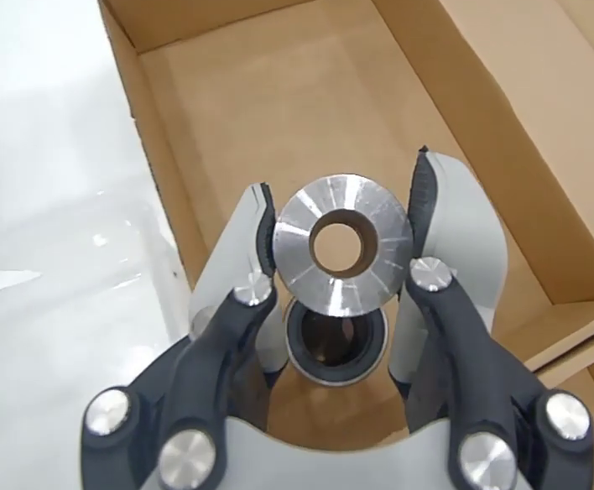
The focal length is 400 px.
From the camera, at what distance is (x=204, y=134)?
11.71 inches

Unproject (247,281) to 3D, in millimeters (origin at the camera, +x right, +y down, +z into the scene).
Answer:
(-12, 8, 98)

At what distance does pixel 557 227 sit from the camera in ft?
0.744

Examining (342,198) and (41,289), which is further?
(41,289)

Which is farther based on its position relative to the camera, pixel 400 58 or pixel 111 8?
pixel 400 58

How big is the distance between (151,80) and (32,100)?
90mm

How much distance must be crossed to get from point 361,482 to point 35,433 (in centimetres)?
27.0

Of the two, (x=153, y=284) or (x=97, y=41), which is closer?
(x=153, y=284)

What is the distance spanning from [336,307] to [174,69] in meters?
0.271

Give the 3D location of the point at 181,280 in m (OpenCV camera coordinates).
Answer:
(-0.075, 0.022, 0.277)

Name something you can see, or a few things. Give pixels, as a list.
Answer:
- black ring [336, 337]
- silver metal ring [341, 247]

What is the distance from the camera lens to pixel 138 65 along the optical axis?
0.973 feet

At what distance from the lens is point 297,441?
248 millimetres

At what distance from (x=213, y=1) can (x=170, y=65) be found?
0.060 metres

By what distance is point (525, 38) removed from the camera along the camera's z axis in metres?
0.267

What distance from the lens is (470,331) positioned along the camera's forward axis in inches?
3.11

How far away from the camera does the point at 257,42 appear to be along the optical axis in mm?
313

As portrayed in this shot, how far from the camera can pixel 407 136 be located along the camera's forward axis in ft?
0.954
